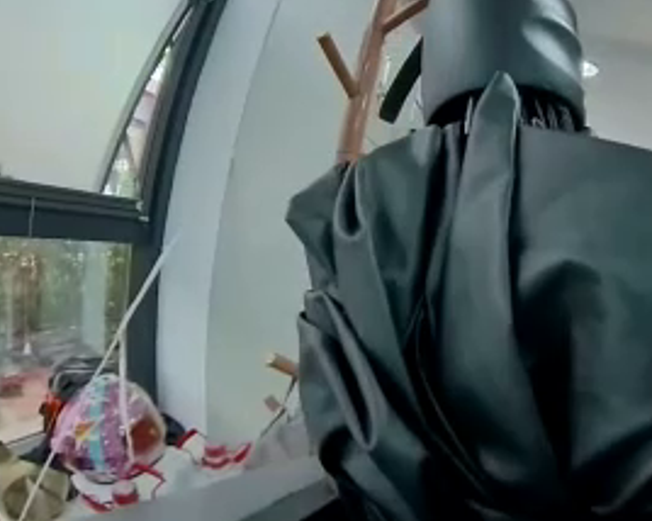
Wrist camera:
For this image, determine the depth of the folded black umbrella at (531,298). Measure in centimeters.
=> I'd estimate 5.6 cm.
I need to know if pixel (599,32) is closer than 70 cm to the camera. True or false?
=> false
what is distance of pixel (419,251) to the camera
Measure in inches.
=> Somewhere near 2.8 in.
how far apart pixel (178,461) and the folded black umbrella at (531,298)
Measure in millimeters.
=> That's roughly 1210 mm.
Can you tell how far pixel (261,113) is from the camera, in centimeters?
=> Approximately 115.1 cm.
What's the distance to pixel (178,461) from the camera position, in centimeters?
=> Approximately 103.1 cm.
